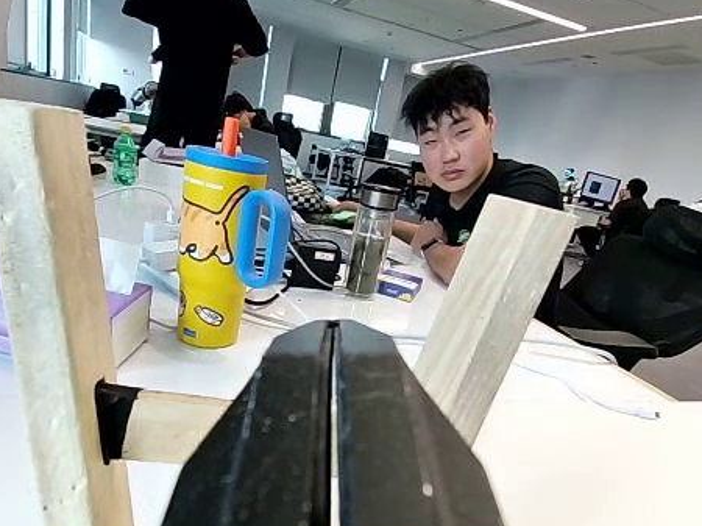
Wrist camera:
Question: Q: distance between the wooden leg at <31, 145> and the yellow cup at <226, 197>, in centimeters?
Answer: I get 36.1 centimeters.

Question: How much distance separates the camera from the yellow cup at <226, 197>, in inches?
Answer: Roughly 17.9 inches from the viewpoint.

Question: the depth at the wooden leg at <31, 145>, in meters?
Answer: 0.101 meters.

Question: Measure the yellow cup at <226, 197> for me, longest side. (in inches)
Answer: My estimate is 7.9 inches.

